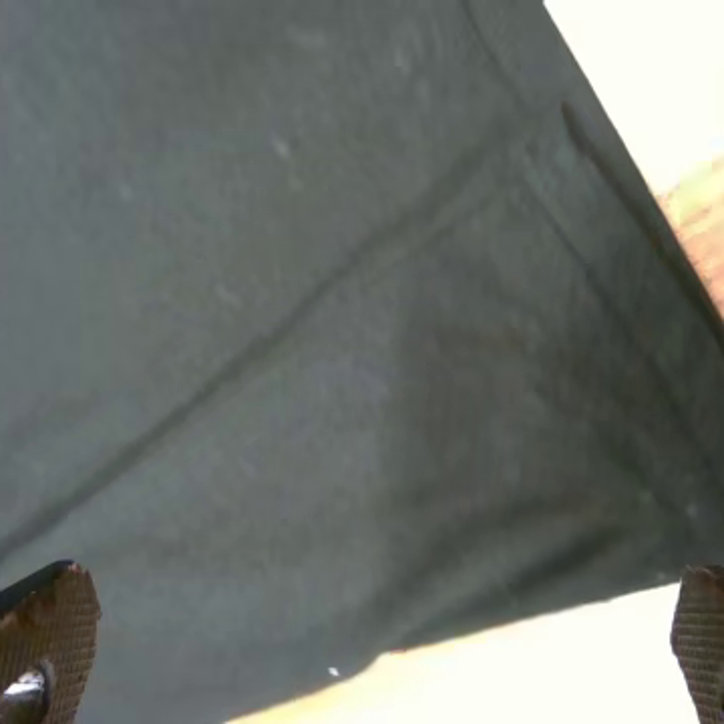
How far are you from the black fabric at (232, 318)? Measure from the fingertips. Reply in plain English. 14.2 centimetres in a straight line.
